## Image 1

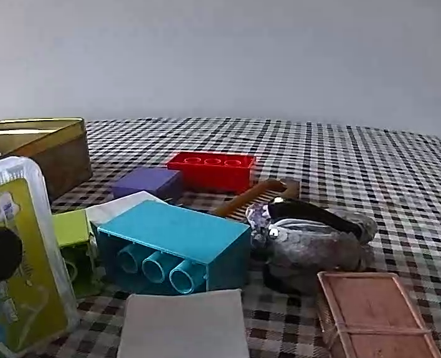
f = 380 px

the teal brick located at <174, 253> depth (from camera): 15 cm
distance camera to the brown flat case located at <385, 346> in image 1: 12 cm
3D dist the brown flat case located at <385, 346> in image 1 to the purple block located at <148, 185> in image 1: 18 cm
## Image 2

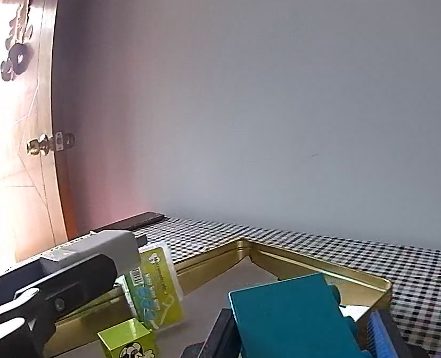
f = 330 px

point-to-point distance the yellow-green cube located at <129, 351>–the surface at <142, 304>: 5 cm
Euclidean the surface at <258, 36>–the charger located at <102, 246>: 52 cm
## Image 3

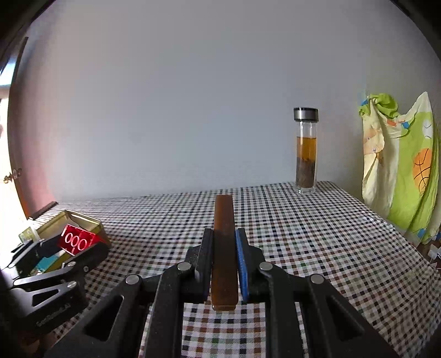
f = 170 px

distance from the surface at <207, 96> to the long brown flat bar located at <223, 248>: 39 cm
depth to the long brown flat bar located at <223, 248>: 11 cm
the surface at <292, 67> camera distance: 34 cm
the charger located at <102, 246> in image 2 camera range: 16 cm
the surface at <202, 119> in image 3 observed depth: 41 cm
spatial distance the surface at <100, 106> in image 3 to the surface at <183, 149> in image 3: 32 cm
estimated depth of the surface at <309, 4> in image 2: 49 cm
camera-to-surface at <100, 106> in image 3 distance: 38 cm
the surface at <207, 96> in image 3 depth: 38 cm
